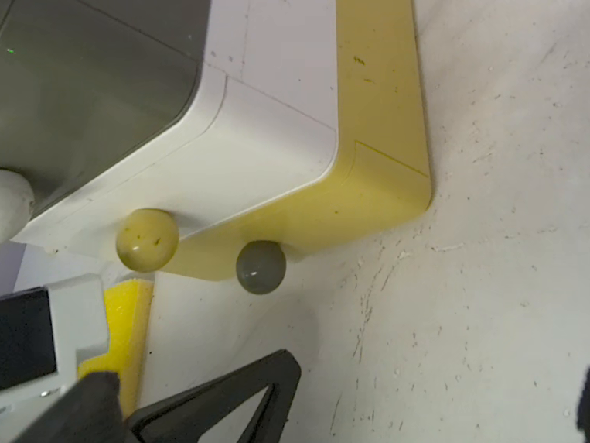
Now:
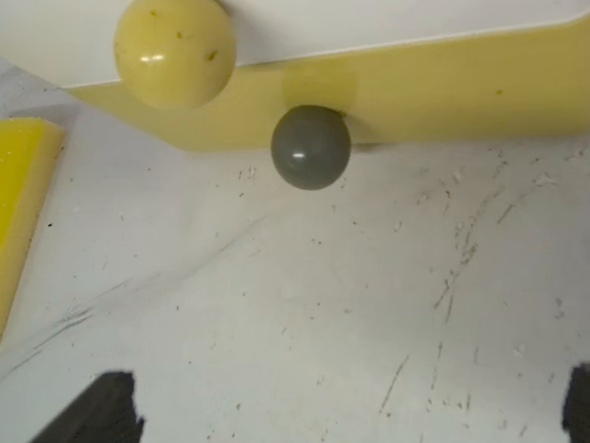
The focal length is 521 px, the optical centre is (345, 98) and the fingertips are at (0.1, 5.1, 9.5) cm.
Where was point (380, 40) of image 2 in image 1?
[249, 207]
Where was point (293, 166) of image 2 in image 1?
[250, 281]
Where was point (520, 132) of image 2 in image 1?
[382, 226]
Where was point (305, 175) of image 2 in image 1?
[259, 285]
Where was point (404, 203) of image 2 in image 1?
[334, 288]
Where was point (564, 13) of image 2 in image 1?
[316, 176]
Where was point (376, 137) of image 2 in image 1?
[299, 251]
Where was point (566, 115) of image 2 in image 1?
[390, 213]
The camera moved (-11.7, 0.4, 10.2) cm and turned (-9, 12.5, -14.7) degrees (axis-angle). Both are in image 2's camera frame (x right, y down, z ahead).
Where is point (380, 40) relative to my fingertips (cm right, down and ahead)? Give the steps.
Same point in image 1: (249, 207)
Lens distortion: small
With the camera's turn undone = (249, 207) rotated by (9, -12.5, 14.7) degrees = (112, 85)
Disparity in x = 112 - 380 = -268 px
Pixels from centre = 112 - 345 = -233 px
Depth = (focal length × move right - pixels from centre × move ahead) / disparity = (521 × (-11.7) - (-233) × 10.2) / (-268) = (-6095.7 - (-2376.6)) / (-268) = -3719.1 / (-268) = 13.9 cm
Right of the camera ≈ 0.9 cm
Down from the camera ≈ -1.4 cm
Offset = (right, down, depth) - fingertips = (0.9, -1.4, 13.9) - (0.1, 5.1, 9.5) = (0.8, -6.5, 4.4) cm
Is that point where the fingertips would close? no
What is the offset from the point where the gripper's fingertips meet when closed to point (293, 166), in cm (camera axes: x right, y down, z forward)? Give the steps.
Same point in image 1: (250, 281)
Lens distortion: small
With the camera's turn undone = (250, 281) rotated by (9, -12.5, 14.7) degrees = (97, 158)
Disparity in x = 97 - 293 = -196 px
Pixels from centre = 97 - 345 = -248 px
Depth = (focal length × move right - pixels from centre × move ahead) / disparity = (521 × (-11.7) - (-248) × 10.2) / (-196) = (-6095.7 - (-2529.6)) / (-196) = -3566.1 / (-196) = 18.2 cm
Right of the camera ≈ -1.8 cm
Down from the camera ≈ 2.2 cm
Offset = (right, down, depth) - fingertips = (-1.8, 2.2, 18.2) - (0.1, 5.1, 9.5) = (-1.9, -2.9, 8.7) cm
Is that point where the fingertips would close? no
